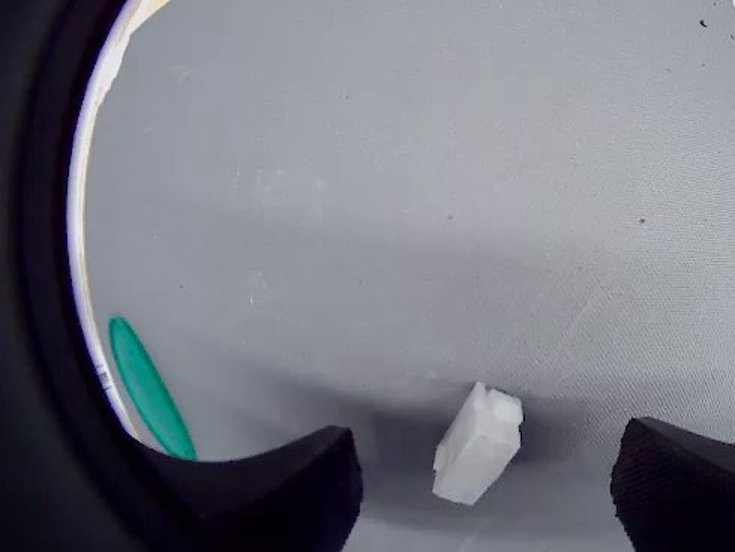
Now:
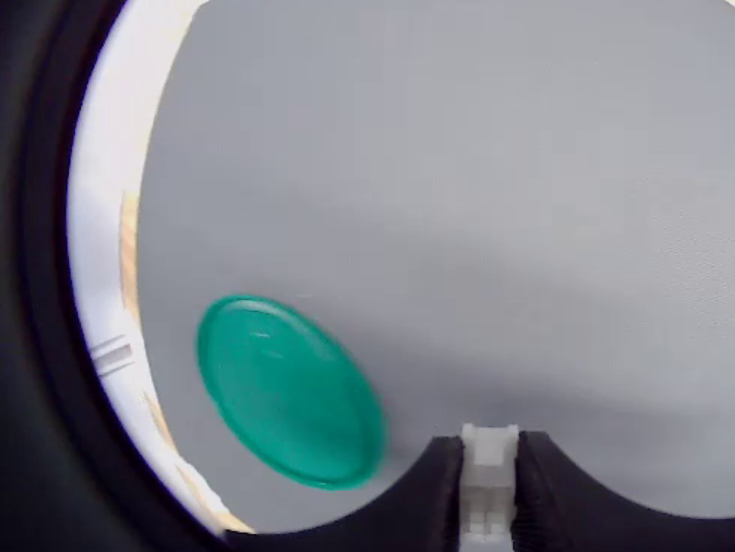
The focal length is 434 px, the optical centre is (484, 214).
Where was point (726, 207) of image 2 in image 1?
[358, 182]
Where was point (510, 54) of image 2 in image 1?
[175, 101]
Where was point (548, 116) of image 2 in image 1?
[187, 144]
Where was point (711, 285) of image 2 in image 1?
[357, 294]
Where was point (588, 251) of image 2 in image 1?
[217, 263]
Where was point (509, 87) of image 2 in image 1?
[171, 130]
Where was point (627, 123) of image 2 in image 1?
[235, 124]
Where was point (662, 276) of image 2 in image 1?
[284, 285]
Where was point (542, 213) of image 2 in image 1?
[187, 233]
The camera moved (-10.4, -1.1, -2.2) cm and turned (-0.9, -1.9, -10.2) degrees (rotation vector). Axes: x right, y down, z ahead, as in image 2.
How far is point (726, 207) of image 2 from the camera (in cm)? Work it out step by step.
Same point in image 1: (358, 182)
Lens distortion: too large to triangulate
Estimated depth ~ 11.8 cm
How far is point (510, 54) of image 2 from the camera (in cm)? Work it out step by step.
Same point in image 1: (175, 101)
Lens distortion: too large to triangulate
Estimated depth ~ 12.1 cm
